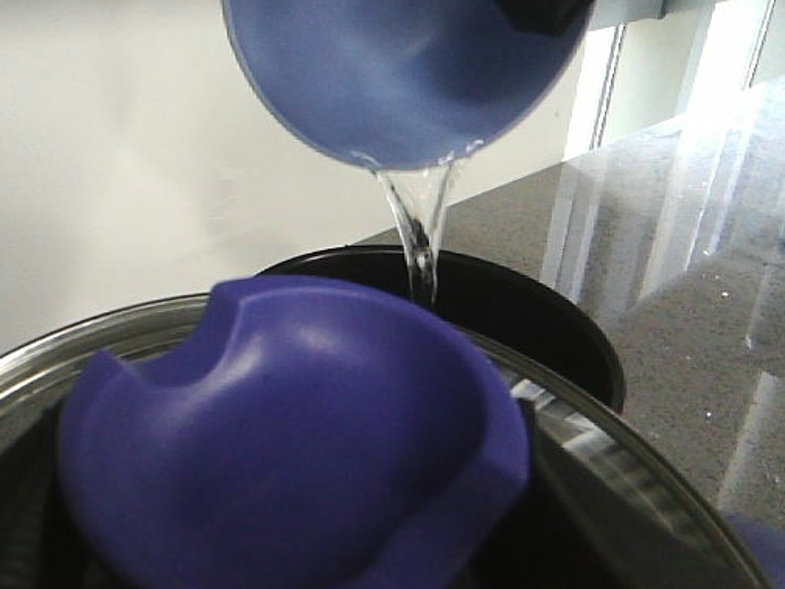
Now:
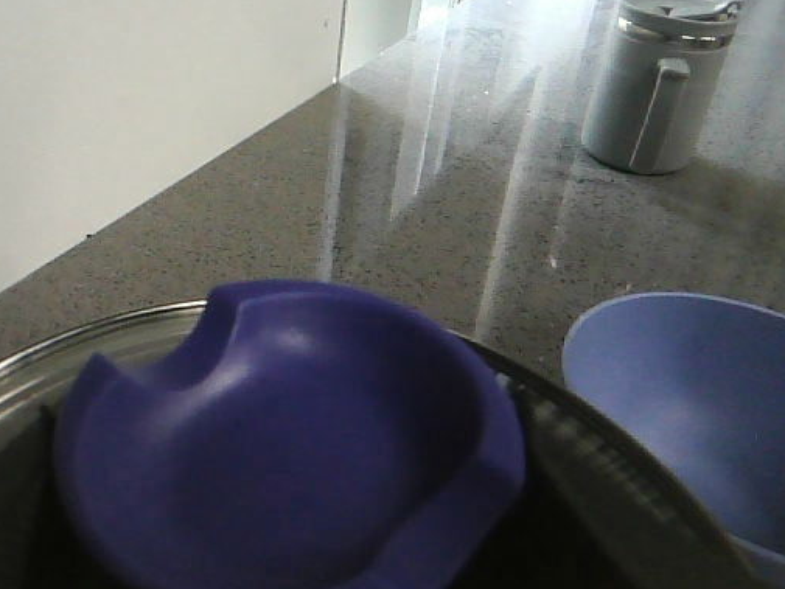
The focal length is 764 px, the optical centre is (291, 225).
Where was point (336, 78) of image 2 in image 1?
[565, 158]
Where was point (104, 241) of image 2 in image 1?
[359, 251]
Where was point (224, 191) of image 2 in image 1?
[450, 231]
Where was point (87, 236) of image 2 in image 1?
[348, 246]
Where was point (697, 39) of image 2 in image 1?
out of view
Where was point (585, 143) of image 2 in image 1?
[782, 232]
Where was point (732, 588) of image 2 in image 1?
on the gripper
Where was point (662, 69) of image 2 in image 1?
out of view
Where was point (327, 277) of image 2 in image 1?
hidden
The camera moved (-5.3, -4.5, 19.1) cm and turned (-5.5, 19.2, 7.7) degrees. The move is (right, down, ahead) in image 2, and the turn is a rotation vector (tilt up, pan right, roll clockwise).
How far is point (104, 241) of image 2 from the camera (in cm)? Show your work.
Same point in image 1: (359, 251)
Lens distortion: small
Without the rotation = (359, 251) rotated by (5.5, -19.2, -7.7) degrees = (97, 185)
Disparity in y = 185 − 241 = -56 px
Pixels from centre = 185 − 225 = -40 px
Depth = (focal length × move down − pixels from centre × move ahead) / disparity = (764 × (-4.5) − (-40) × 19.1) / (-56) = (-3438 − (-764)) / (-56) = -2674 / (-56) = 47.8 cm
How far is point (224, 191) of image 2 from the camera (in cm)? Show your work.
Same point in image 1: (450, 231)
Lens distortion: small
Without the rotation = (450, 231) rotated by (5.5, -19.2, -7.7) degrees = (186, 153)
Disparity in x = 186 − 224 = -38 px
Pixels from centre = 186 − 291 = -105 px
Depth = (focal length × move right − pixels from centre × move ahead) / disparity = (764 × (-5.3) − (-105) × 19.1) / (-38) = (-4049.2 − (-2005.5)) / (-38) = -2043.7 / (-38) = 53.8 cm
